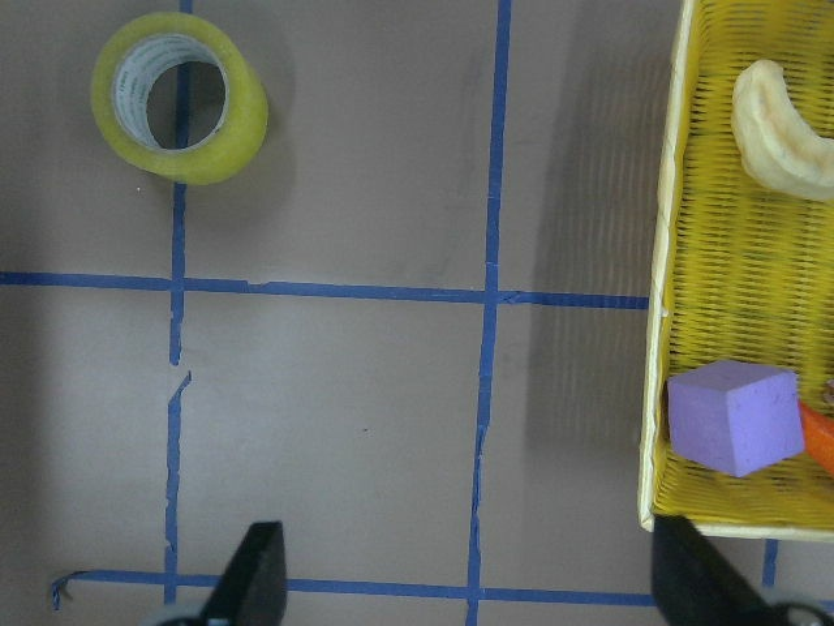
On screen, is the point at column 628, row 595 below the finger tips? yes
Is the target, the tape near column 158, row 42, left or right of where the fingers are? left
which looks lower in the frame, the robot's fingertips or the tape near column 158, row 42 the robot's fingertips
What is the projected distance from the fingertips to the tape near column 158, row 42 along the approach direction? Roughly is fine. 0.28 m
